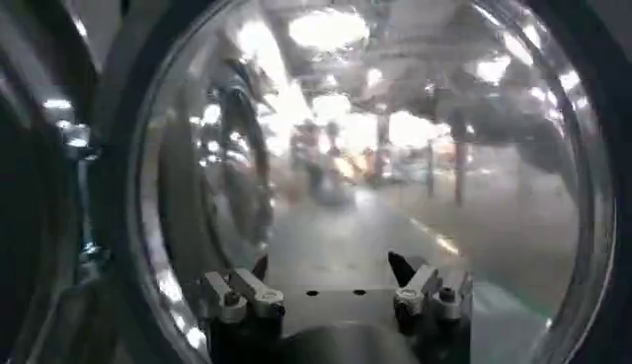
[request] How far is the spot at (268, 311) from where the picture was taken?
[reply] 130mm
